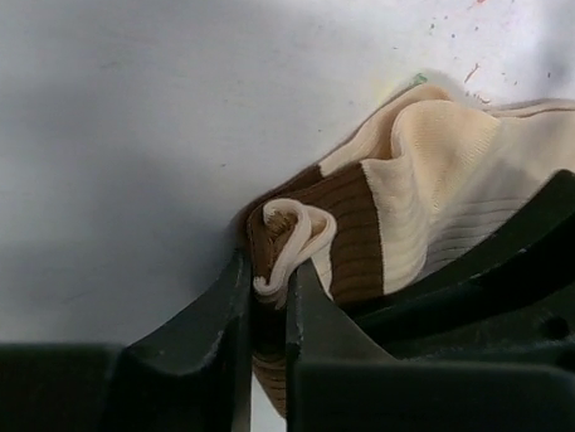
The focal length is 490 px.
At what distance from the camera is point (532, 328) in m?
0.15

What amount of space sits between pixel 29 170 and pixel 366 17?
0.336 ft

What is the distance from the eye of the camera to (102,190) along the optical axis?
0.395 feet

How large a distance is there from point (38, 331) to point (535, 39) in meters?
0.21

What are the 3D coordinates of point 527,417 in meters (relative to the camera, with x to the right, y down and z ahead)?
(0.015, 0.013, 0.031)

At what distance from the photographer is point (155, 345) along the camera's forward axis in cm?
7.8

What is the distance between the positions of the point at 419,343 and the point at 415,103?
0.08 m

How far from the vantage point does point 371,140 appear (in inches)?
6.41

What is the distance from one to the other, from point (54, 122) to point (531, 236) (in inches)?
6.09

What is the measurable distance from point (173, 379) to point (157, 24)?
91mm

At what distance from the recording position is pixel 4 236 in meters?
0.11

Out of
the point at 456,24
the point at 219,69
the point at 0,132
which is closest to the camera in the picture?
the point at 0,132

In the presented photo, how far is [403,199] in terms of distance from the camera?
0.546ft

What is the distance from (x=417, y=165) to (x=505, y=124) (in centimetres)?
4.5

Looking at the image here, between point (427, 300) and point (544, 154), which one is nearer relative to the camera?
point (427, 300)

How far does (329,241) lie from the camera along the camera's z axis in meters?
0.15

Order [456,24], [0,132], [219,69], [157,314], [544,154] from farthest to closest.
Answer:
[544,154] > [456,24] > [157,314] > [219,69] > [0,132]

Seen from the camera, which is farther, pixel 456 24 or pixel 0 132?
pixel 456 24

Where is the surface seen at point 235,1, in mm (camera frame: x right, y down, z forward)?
(-13, -53, 120)

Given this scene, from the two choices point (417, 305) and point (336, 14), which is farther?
point (417, 305)

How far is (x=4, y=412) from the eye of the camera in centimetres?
3.2

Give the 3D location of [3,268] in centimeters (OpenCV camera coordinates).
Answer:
(-6.5, 1.2, 11.4)

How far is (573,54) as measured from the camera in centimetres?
23.1
